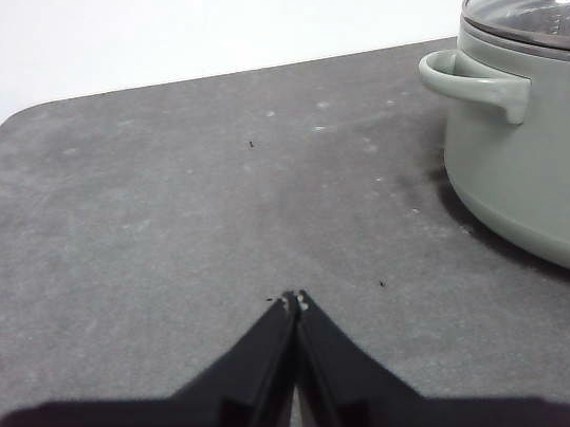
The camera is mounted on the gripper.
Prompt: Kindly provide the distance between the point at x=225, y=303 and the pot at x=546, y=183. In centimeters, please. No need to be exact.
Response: 20

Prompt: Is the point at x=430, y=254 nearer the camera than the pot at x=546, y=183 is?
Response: no

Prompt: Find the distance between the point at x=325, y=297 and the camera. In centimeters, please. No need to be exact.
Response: 31

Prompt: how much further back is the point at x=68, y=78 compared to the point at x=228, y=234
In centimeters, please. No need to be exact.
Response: 33

